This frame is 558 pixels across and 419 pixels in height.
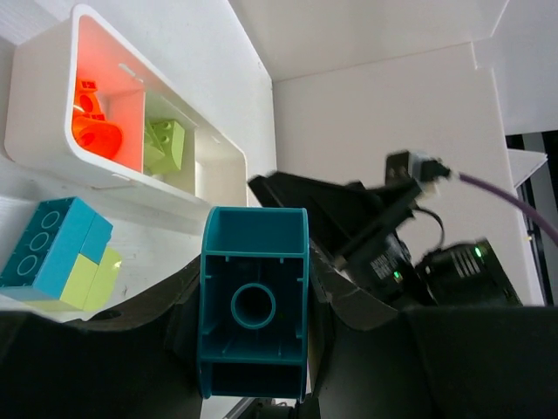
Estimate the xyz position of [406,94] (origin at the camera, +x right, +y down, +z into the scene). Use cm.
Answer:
(31.7, -30.0, 85.3)

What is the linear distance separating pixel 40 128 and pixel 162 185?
8.9cm

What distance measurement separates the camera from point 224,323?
0.108 m

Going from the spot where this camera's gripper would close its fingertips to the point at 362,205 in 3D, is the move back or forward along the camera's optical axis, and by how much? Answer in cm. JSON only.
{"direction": "forward", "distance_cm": 12.4}

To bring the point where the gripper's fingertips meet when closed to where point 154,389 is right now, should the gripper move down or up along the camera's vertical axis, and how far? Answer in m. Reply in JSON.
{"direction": "down", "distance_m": 0.018}

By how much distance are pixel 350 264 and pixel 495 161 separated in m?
0.700

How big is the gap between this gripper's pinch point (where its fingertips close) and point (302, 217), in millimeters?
38

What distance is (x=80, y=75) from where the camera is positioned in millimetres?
255

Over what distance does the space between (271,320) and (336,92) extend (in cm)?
88.4

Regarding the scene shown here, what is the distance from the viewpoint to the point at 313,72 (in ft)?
2.997

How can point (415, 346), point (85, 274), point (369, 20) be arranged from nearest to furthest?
point (415, 346) → point (85, 274) → point (369, 20)

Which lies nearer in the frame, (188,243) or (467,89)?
(188,243)

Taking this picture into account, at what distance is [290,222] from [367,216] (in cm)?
17.0

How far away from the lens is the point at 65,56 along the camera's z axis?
0.192m

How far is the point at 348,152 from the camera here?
0.871 meters

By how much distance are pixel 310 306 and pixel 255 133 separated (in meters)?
0.642

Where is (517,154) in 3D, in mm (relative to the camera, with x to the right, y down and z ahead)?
(936, -238, 1334)

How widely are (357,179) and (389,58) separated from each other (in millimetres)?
327

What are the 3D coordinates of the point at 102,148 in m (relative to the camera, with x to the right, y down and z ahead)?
(-0.138, -0.050, 0.262)

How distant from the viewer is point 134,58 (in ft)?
0.813

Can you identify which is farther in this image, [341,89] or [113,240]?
[341,89]

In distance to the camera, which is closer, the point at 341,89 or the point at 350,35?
the point at 350,35

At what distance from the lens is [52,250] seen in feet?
0.661

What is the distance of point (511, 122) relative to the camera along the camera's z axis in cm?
123.9

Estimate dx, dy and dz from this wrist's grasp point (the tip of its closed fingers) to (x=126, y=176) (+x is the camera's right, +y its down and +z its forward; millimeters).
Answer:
(-97, -41, 78)

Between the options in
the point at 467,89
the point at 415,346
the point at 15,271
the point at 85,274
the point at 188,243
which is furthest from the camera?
the point at 467,89

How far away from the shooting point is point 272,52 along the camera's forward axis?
0.824m
